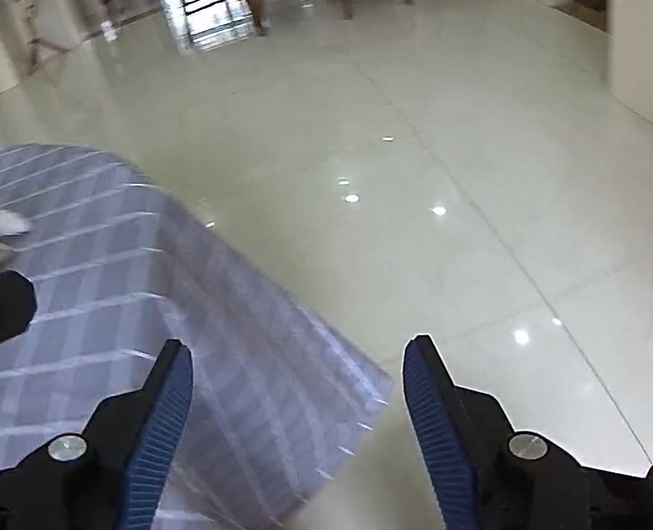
Pixel (266,305) and pixel (44,215) differ in depth, and the closer of them is pixel (44,215).
The nearer to the camera, of pixel (51,161) and pixel (98,35), is pixel (51,161).
Of pixel (462,25) and pixel (637,239), nearest the camera position is pixel (637,239).
Pixel (246,91) lies at roughly 216.5 cm from the camera.
The real-world distance between pixel (246,91) and pixel (266,305) is approximately 193.2 cm.
